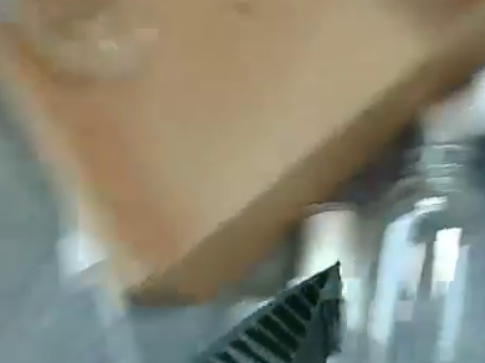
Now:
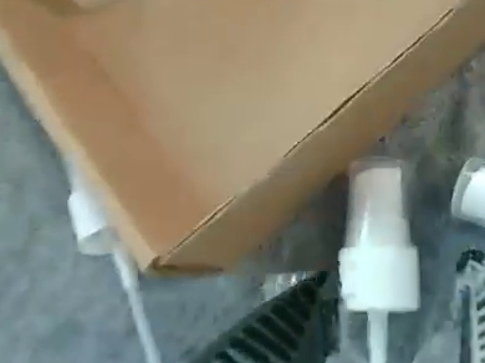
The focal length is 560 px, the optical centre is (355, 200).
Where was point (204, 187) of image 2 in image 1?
[191, 228]
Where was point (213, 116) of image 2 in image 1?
[202, 170]
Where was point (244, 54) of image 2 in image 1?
[231, 120]
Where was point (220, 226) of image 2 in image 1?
[203, 252]
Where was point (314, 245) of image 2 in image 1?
[281, 278]
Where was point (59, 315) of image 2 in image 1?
[53, 340]
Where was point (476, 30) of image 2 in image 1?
[416, 104]
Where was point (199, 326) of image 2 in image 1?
[178, 349]
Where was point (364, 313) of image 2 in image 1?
hidden
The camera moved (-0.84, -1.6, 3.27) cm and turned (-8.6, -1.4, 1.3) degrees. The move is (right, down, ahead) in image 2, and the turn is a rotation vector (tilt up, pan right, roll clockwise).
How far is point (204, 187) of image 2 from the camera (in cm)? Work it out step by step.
Match in image 1: (191, 228)
Lens distortion: small
With the camera's turn undone = (191, 228) rotated by (8.6, 1.4, -1.3) degrees = (205, 147)
Shift in y = 147 - 187 = -40 px
Pixels from centre = 147 - 200 = -53 px
Depth = (focal length × move down - pixels from centre × move ahead) / shift = (560 × (-1.6) - (-53) × 3.27) / (-40) = (-896 - (-173.31)) / (-40) = -722.69 / (-40) = 18.1 cm
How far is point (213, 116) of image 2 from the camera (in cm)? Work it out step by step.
Match in image 1: (202, 170)
Lens distortion: small
With the camera's turn undone = (202, 170) rotated by (8.6, 1.4, -1.3) degrees = (212, 88)
Shift in y = 88 - 116 = -28 px
Pixels from centre = 88 - 200 = -112 px
Depth = (focal length × move down - pixels from centre × move ahead) / shift = (560 × (-1.6) - (-112) × 3.27) / (-28) = (-896 - (-366.24)) / (-28) = -529.76 / (-28) = 18.9 cm
